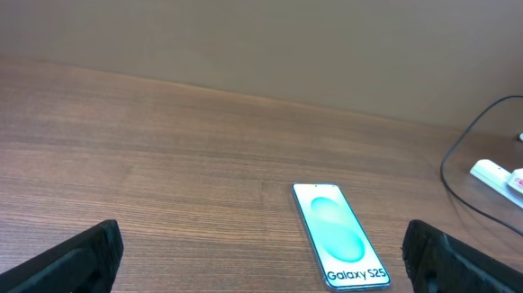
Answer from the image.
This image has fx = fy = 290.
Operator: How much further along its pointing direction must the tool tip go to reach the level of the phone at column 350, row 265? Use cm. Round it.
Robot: 13
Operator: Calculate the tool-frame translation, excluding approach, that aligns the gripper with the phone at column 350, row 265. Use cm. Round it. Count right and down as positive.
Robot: +9, +18
